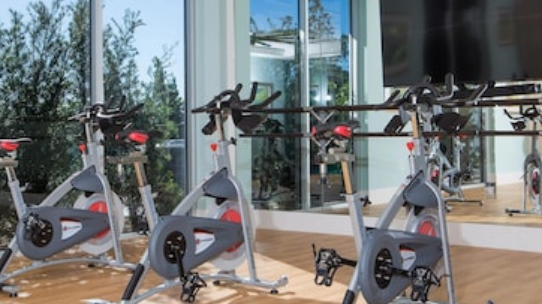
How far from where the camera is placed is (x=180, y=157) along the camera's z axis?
7219 mm

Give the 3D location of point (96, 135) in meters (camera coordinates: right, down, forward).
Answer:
(-1.14, -0.11, 4.98)

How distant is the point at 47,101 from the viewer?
5930mm

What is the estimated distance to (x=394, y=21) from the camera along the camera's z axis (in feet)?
20.8

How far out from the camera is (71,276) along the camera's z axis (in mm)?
4913

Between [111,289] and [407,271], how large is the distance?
1852mm

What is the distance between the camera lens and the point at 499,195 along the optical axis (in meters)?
6.52

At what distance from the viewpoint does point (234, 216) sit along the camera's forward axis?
178 inches

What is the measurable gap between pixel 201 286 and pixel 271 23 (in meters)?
3.93

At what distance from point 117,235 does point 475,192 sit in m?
3.22

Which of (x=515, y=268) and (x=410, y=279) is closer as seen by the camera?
(x=410, y=279)

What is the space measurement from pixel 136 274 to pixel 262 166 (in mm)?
3638

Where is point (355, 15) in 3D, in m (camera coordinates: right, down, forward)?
(0.77, -1.24, 7.00)

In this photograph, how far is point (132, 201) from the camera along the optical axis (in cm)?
671

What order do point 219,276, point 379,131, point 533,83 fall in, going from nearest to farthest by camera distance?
point 219,276 → point 533,83 → point 379,131

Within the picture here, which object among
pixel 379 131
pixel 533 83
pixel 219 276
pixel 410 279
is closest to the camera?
pixel 410 279

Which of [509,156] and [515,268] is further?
[509,156]

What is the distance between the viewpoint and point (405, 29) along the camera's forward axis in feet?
20.5

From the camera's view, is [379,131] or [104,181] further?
[379,131]

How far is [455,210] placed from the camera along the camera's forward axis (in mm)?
6442

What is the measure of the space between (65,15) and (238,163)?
2279mm

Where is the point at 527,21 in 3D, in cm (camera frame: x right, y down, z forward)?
(185, -94, 557)

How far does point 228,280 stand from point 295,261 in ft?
3.16
